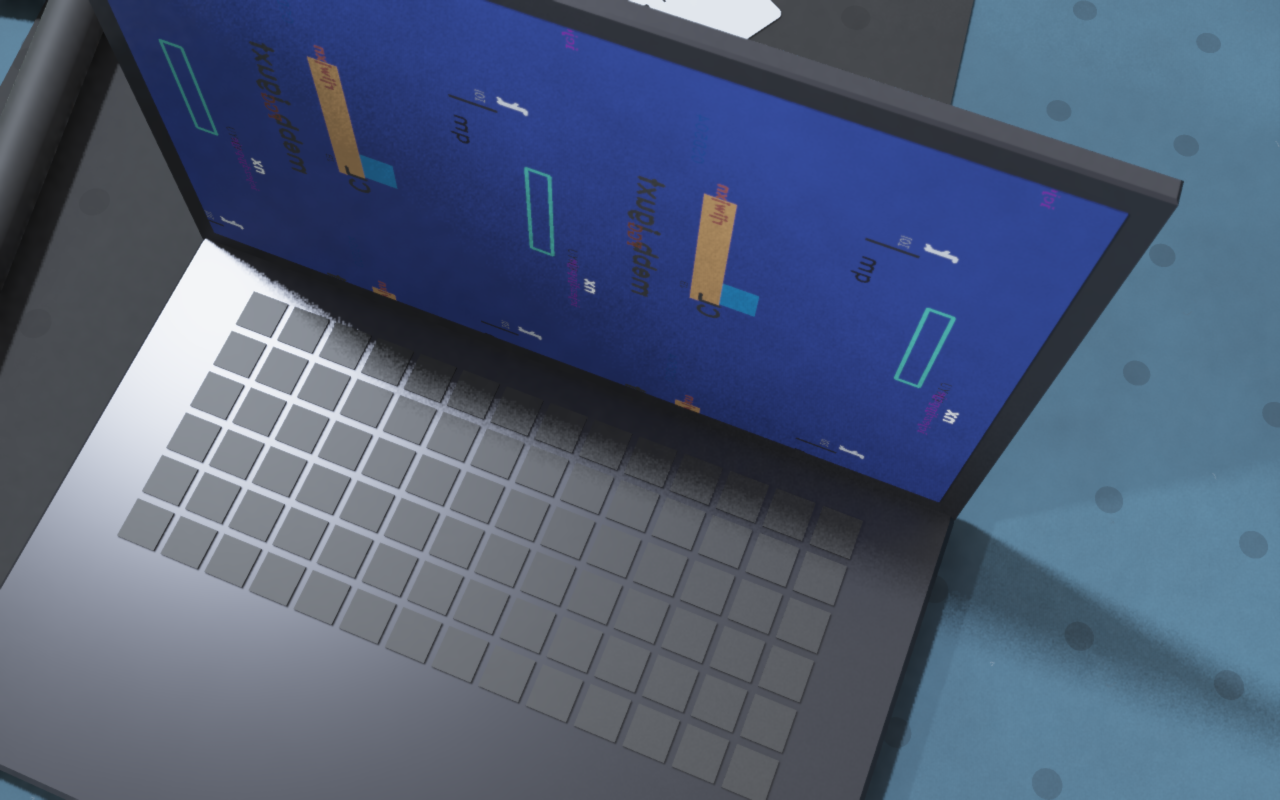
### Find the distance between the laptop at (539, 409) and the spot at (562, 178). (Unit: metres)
0.130 meters.

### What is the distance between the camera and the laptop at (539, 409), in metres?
0.489 meters.

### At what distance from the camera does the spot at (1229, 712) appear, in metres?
0.460 meters.

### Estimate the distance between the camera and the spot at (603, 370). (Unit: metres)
0.480 meters.

